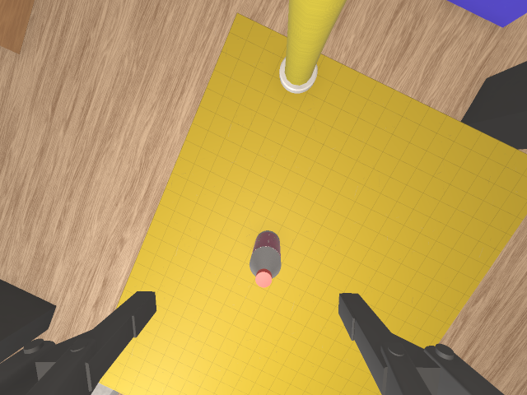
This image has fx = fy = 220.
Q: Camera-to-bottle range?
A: ~0.436 meters.
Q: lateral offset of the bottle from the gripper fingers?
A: Right by 0.008 meters.
